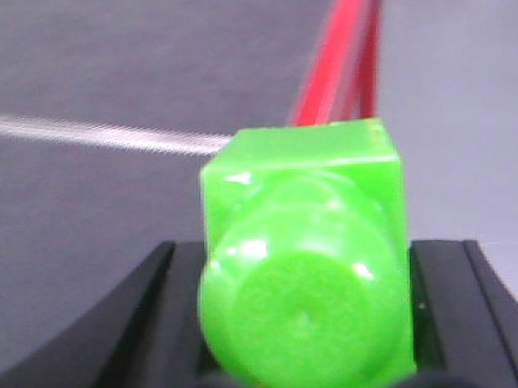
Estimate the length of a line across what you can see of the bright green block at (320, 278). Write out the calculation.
Real size ≈ 3.1 cm
Endpoints: (200, 285), (408, 273)
Apparent size = √((408 - 200)² + (285 - 273)²) = 208 px
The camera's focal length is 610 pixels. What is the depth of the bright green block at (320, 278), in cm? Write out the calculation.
Distance = focal length · real size / apparent size = 610 · 3.1 / 208 = 9.1 cm
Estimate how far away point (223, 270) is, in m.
0.09
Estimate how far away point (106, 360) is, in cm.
8.2
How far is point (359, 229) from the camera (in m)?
0.09
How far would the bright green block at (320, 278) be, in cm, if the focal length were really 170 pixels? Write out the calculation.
Distance = focal length · real size / apparent size = 170 · 3.1 / 208 = 2.5 cm
